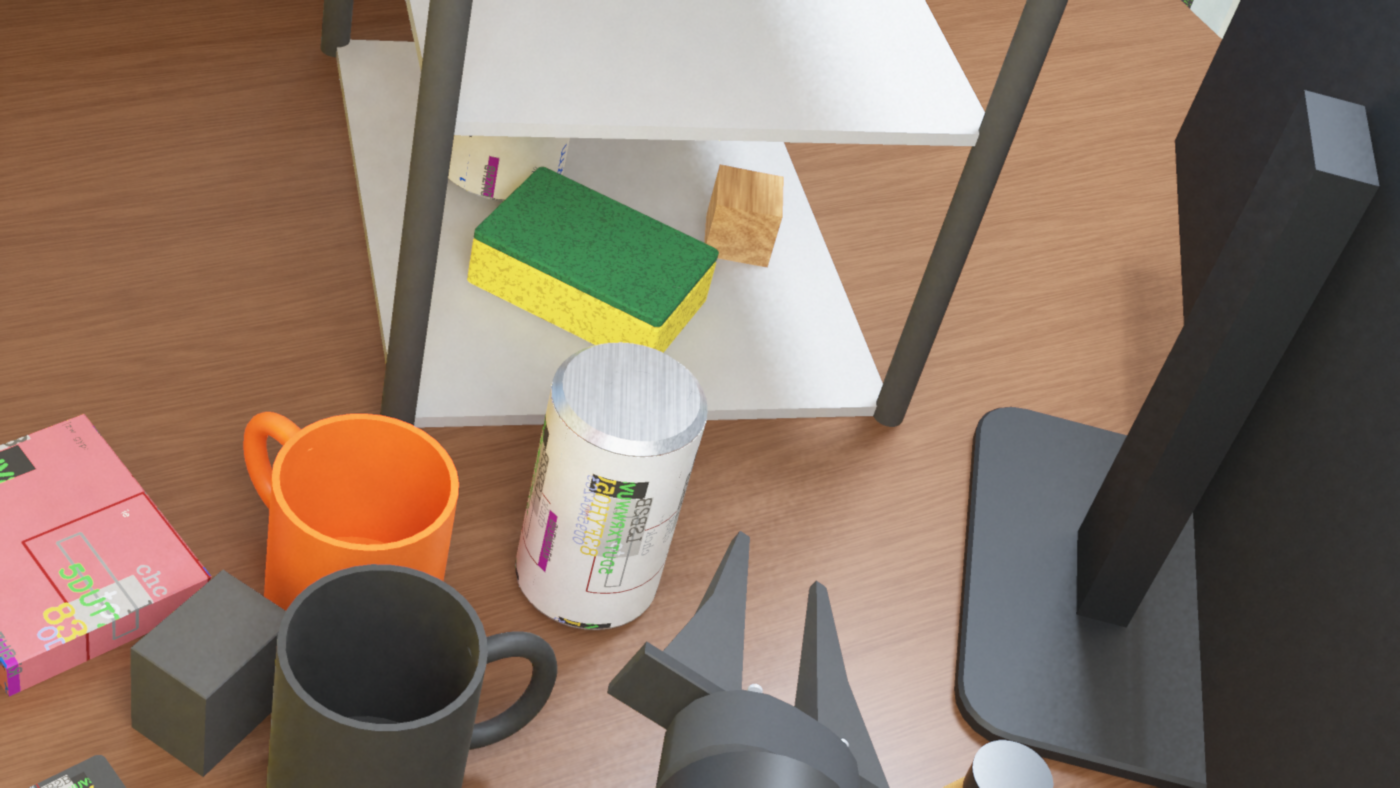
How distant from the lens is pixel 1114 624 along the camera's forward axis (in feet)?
2.94

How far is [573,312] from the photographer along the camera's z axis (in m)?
0.96

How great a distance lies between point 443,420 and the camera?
90.9cm

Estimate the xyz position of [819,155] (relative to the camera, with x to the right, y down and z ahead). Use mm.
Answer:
(72, -144, 1135)

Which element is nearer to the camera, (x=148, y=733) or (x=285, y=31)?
(x=148, y=733)

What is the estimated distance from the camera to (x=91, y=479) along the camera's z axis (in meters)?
0.82

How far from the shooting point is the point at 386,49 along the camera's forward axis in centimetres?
111.1

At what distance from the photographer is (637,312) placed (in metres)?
0.94

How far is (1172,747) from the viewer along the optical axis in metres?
0.85

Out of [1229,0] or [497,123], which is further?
[1229,0]

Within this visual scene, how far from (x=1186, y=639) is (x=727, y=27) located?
363 mm

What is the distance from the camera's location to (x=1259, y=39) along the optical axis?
938 mm

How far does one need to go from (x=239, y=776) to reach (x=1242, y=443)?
438mm

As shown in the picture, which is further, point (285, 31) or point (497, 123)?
point (285, 31)

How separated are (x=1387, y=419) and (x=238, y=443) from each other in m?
0.51

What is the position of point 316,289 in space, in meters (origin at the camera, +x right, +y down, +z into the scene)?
(-0.197, -0.054, 0.963)

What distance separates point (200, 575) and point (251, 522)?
0.06 metres

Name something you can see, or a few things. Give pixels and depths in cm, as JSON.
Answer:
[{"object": "monitor", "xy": [1228, 450], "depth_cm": 81.5}, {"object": "sponge", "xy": [591, 263], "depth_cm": 95.4}]
